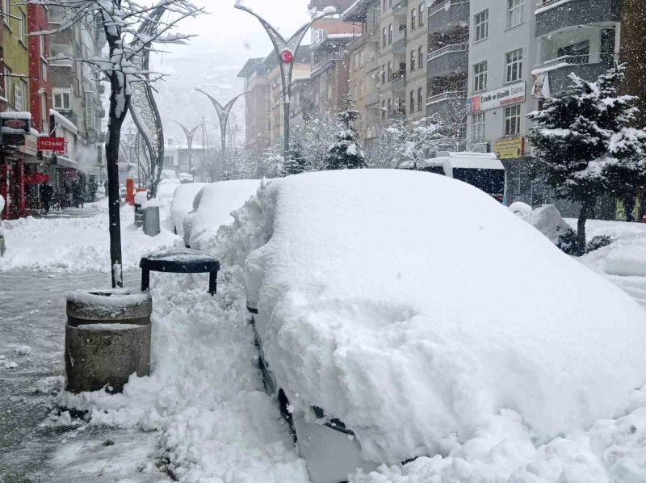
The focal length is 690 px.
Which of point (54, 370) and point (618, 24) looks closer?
point (54, 370)

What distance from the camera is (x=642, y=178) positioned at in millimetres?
15328

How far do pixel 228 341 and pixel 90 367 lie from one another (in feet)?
3.15

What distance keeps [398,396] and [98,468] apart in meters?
1.91

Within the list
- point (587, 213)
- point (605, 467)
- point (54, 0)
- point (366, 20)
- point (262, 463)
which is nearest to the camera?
point (605, 467)

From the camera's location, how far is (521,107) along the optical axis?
1237 inches

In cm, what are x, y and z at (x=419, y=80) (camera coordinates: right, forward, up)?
(608, 4325, 1015)

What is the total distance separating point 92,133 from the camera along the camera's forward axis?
61.3 metres

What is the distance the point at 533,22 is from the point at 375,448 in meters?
31.2

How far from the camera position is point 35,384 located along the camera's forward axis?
5.24 metres

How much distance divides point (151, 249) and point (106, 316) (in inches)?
385

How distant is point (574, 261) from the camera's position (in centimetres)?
413

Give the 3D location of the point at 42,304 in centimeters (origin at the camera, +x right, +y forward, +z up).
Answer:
(-349, 854, -79)

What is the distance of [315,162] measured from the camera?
110ft

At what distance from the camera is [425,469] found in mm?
2568

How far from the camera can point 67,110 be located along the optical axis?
1898 inches

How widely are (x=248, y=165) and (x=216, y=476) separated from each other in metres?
72.7

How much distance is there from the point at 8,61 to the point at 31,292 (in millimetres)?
17527

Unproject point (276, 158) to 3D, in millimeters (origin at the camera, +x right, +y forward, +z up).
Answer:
(-3547, 52406, 6322)

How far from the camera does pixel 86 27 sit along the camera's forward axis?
7.66 m

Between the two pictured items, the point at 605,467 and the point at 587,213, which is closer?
the point at 605,467

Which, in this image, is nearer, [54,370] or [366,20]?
[54,370]

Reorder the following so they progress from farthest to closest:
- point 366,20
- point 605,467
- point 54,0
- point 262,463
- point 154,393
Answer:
point 366,20
point 54,0
point 154,393
point 262,463
point 605,467
